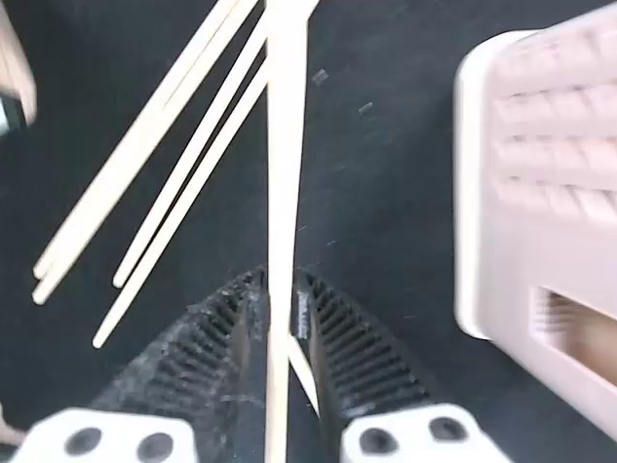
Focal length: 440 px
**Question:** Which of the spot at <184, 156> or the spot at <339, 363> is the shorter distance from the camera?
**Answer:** the spot at <339, 363>

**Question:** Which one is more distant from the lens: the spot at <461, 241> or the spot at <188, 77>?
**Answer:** the spot at <461, 241>

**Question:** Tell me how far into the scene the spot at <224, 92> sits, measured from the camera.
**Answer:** 7.2 inches

